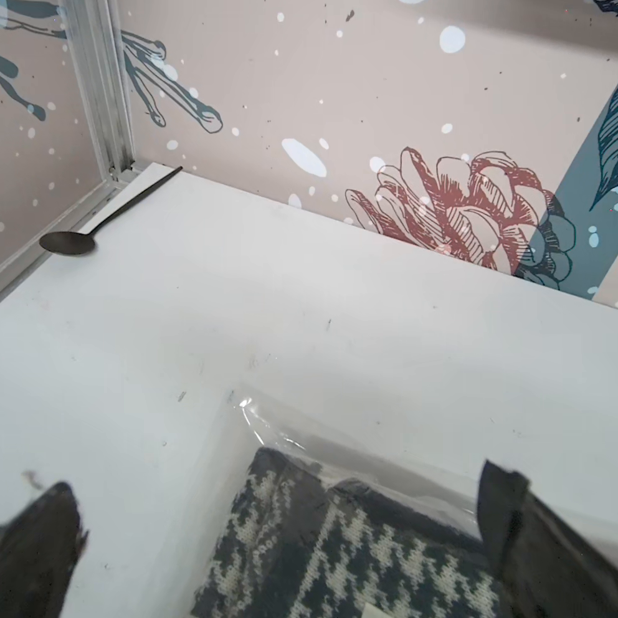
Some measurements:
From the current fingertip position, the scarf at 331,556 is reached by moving 2.9 centimetres to the right, 16.7 centimetres down and 8.3 centimetres forward.
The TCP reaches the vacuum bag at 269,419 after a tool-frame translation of 1.0 centimetres to the left, 17.4 centimetres down and 18.7 centimetres forward.
